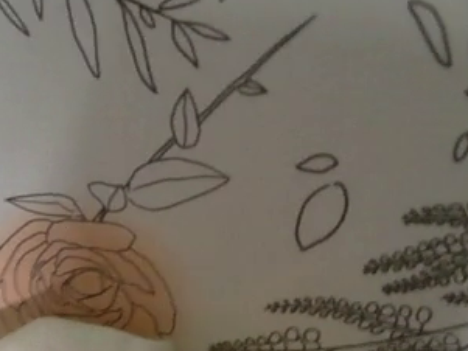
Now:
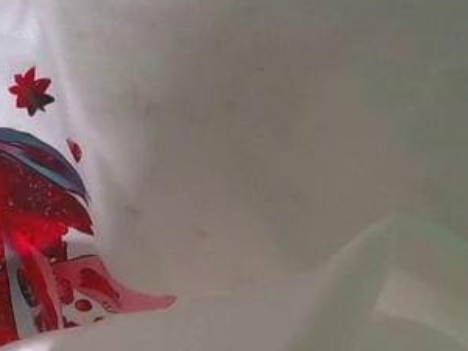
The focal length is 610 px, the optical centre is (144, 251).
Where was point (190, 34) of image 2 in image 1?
out of view
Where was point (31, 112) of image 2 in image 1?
out of view
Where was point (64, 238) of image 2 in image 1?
out of view
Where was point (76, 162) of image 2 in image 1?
out of view
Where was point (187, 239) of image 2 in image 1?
out of view
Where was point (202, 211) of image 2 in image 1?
out of view
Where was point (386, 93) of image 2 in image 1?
out of view
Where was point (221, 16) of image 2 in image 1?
out of view
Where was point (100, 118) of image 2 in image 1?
out of view
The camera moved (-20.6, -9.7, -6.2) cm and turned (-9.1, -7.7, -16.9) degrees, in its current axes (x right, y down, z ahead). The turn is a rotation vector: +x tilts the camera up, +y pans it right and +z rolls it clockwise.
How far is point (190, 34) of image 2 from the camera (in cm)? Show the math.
Match in image 1: out of view, so can't triangulate
Estimated depth ≈ 17.9 cm
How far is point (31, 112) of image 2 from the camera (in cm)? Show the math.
Match in image 1: out of view, so can't triangulate
Estimated depth ≈ 22.5 cm
